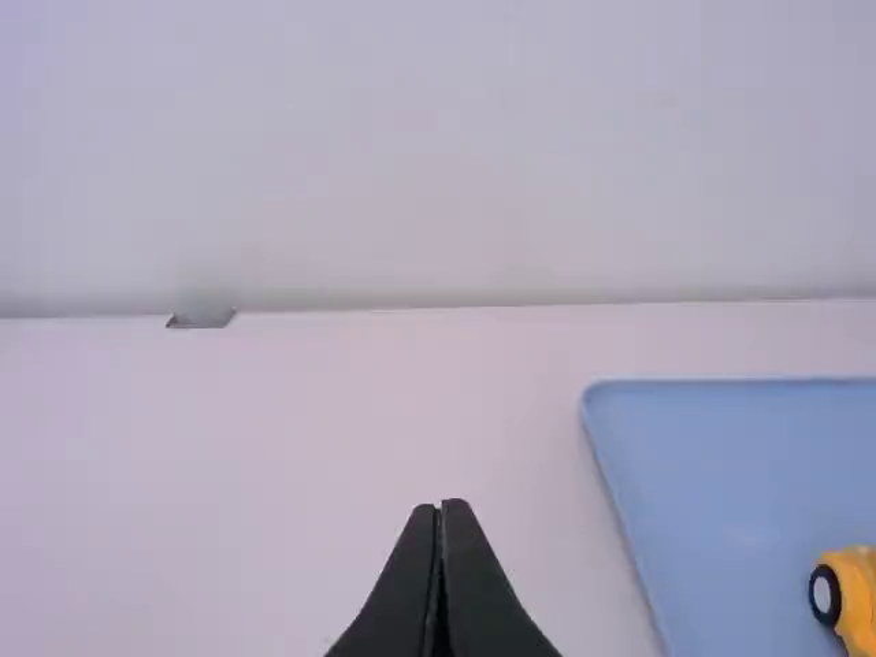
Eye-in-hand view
Q1. In gripper terms, how much left/right and up/down until the tool tip points at the yellow car?
A1. Right by 8.1 inches, down by 6.1 inches

